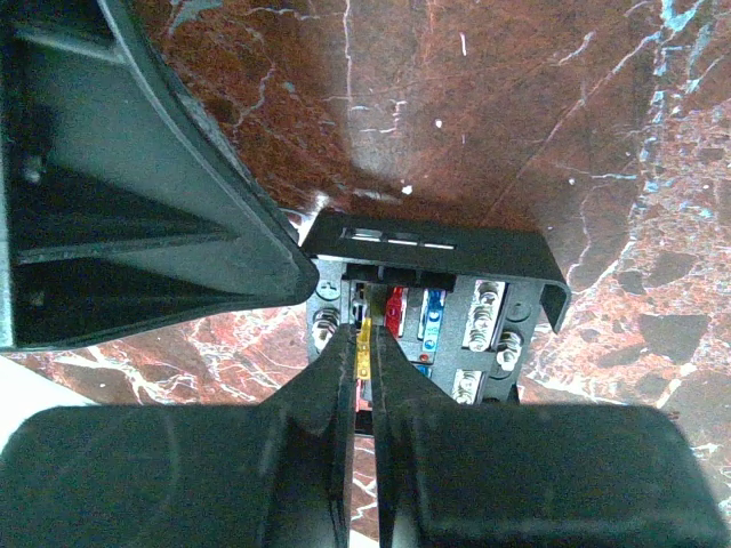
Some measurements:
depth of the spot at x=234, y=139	15.6 cm
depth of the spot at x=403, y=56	13.5 cm
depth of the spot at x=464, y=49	13.2 cm
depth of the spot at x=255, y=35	13.7 cm
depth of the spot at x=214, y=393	23.1 cm
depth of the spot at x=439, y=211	16.1 cm
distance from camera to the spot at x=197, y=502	2.9 cm
